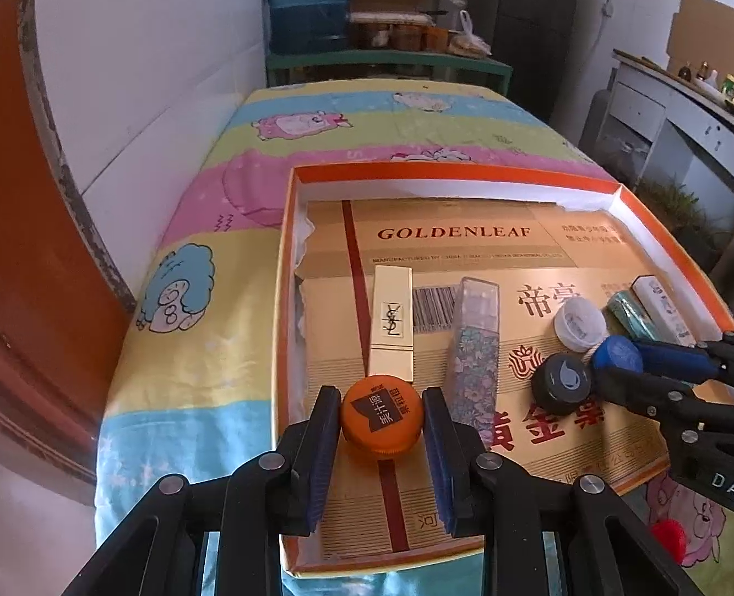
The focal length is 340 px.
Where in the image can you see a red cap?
(668, 537)

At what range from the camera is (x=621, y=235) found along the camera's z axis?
0.767 ft

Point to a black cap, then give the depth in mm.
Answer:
(561,383), 132 mm

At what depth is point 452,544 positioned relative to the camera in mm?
97

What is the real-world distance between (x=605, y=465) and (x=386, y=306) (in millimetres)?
130

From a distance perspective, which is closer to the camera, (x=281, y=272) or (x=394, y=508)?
(x=394, y=508)

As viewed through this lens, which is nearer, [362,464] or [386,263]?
[362,464]

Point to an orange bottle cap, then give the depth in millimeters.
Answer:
[382,416], 109 millimeters

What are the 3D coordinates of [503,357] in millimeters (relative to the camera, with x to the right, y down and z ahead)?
(65, 29, 153)

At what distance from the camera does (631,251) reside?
0.22 m

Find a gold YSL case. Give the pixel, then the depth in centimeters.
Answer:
(393, 325), 14.3 centimeters

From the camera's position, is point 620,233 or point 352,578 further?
point 620,233

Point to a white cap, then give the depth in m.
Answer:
(580,325), 0.154 m

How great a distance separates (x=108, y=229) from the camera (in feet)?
0.52

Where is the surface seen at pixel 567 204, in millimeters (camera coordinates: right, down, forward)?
(176, -85, 256)

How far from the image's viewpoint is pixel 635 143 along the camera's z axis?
3.336 ft

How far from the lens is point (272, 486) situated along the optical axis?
6.9 centimetres

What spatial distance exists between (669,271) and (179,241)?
38.6 centimetres

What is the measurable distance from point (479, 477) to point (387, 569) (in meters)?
0.04

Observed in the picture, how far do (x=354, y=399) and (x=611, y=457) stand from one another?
0.13 metres

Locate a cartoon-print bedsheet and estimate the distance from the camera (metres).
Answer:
(192, 328), 0.166 metres

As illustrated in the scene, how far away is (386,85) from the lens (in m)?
0.53

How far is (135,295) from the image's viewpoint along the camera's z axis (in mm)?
187
